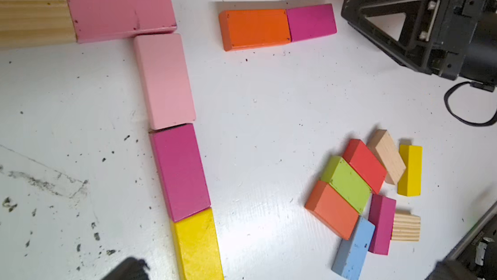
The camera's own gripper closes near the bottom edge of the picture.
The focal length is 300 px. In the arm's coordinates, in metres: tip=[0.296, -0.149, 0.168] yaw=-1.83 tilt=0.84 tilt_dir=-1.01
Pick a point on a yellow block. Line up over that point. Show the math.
Yellow block: pixel (193, 231)
Where the gripper would land: (169, 201)
Error right in the picture ≈ 0.018 m
Error up in the picture ≈ -0.022 m
Picture right, in the arm's axes = (cos(yaw), sin(yaw)) = (cos(-1.83), sin(-1.83)) = (-0.256, -0.967)
Picture up, in the arm's axes = (-sin(yaw), cos(yaw)) = (0.967, -0.256)
Move = error right · picture right + error up · picture up = 0.018 · (-0.256, -0.967) + (-0.022) · (0.967, -0.256) = (-0.026, -0.012) m
Target = tip + move = (0.296, -0.149) + (-0.026, -0.012) = (0.270, -0.161) m
Distance to move = √((-0.026)² + (-0.012)²) = 0.029 m
Lined up already (within 0.02 m)? 0.029 ≥ 0.02, so no
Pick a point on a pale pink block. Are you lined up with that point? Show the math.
Pale pink block: pixel (158, 49)
Where the gripper would land: (169, 201)
Error right in the picture ≈ -0.013 m
Error up in the picture ≈ 0.098 m
Picture right, in the arm's axes = (cos(yaw), sin(yaw)) = (cos(-1.83), sin(-1.83)) = (-0.256, -0.967)
Picture up, in the arm's axes = (-sin(yaw), cos(yaw)) = (0.967, -0.256)
Move = error right · picture right + error up · picture up = -0.013 · (-0.256, -0.967) + 0.098 · (0.967, -0.256) = (0.098, -0.013) m
Target = tip + move = (0.296, -0.149) + (0.098, -0.013) = (0.394, -0.162) m
Distance to move = √(0.098² + (-0.013)²) = 0.099 m
Lined up (within 0.02 m)? 0.099 ≥ 0.02, so no
